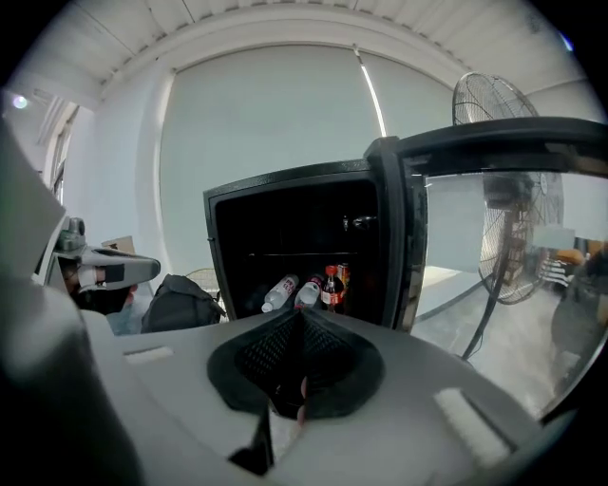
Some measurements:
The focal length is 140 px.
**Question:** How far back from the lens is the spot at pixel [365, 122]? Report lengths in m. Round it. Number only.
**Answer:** 0.80

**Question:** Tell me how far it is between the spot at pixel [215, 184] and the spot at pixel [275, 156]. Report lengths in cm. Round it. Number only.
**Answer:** 45

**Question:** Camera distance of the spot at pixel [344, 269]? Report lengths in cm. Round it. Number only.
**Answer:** 51

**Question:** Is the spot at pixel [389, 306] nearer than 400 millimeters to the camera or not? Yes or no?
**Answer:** Yes.

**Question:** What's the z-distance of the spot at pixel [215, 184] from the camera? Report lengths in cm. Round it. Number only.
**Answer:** 86

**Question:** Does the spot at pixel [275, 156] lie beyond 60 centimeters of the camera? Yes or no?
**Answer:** Yes.

